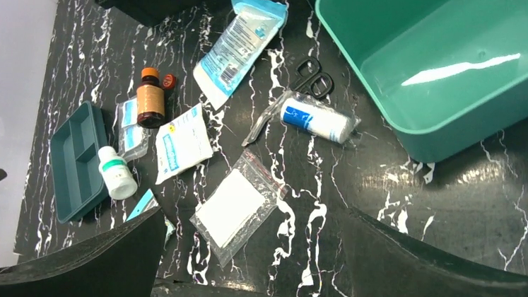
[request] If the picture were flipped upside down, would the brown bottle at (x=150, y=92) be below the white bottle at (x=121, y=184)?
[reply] Yes
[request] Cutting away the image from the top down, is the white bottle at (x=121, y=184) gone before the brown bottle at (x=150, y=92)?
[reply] No
